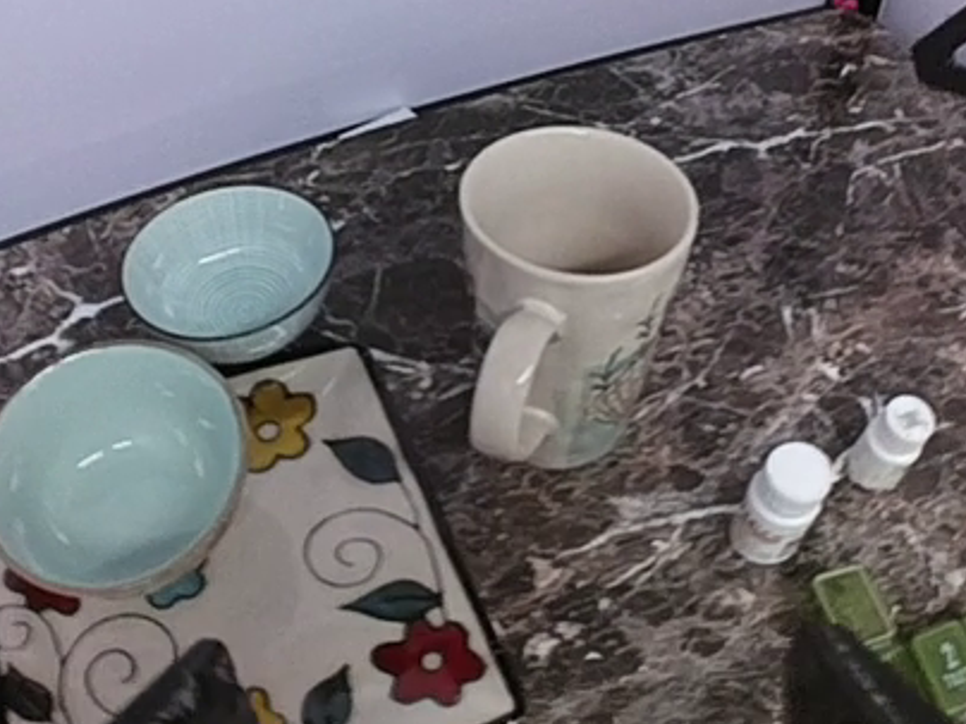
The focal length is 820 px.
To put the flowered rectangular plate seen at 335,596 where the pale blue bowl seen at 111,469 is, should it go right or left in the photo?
Left
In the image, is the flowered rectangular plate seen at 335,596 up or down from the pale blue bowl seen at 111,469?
Down
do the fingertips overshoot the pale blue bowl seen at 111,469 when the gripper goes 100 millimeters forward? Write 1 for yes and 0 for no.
0
